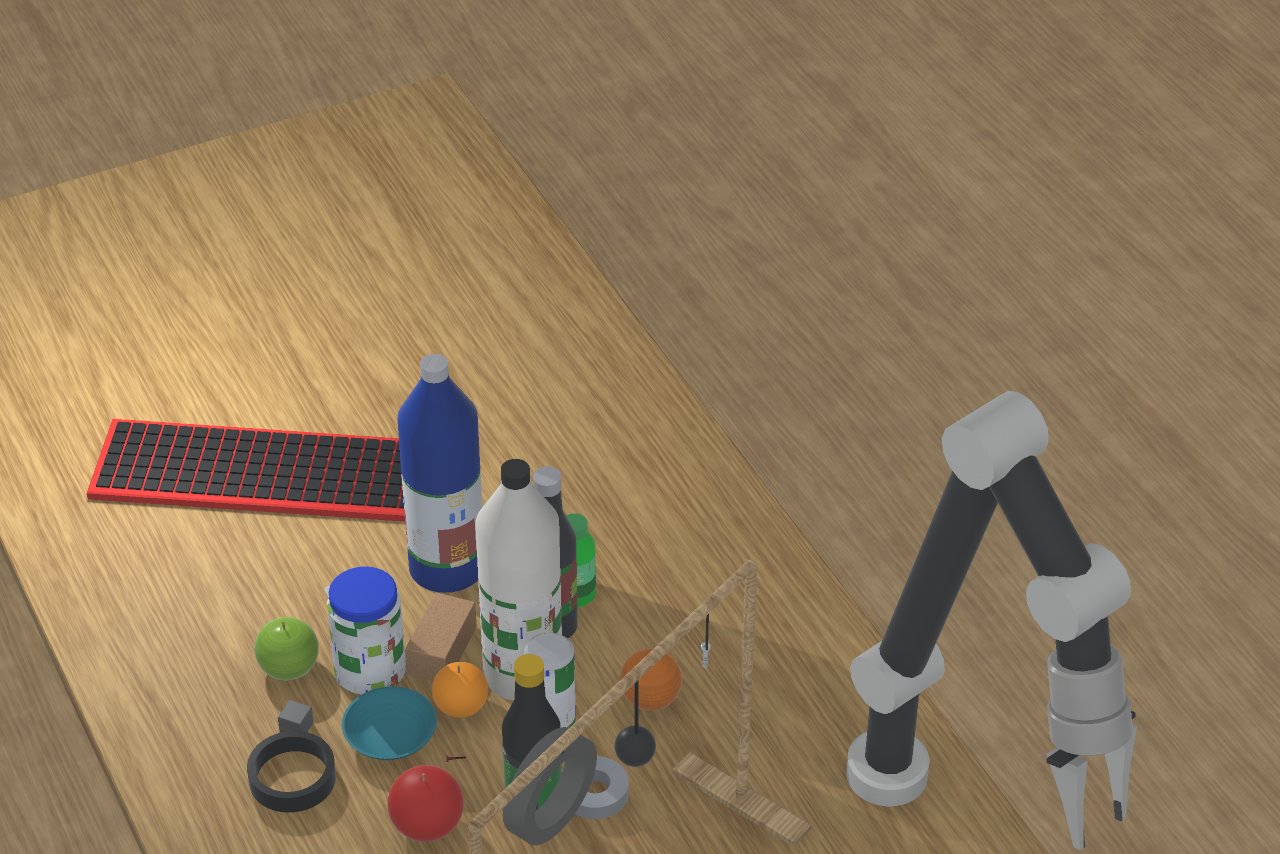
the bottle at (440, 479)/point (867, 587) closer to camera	the bottle at (440, 479)
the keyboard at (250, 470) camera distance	10.7 ft
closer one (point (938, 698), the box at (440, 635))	the box at (440, 635)
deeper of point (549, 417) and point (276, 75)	point (276, 75)
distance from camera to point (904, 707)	9.2 ft
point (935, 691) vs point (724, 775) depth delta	3.7 ft
